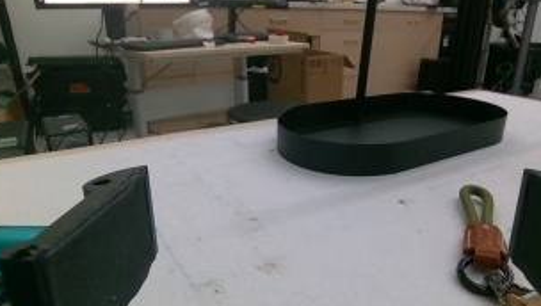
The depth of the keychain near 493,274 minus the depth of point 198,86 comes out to -1769 mm.
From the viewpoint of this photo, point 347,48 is 2686 mm away.
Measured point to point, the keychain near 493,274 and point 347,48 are 2647 mm apart.
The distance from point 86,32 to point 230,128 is 2776 mm.
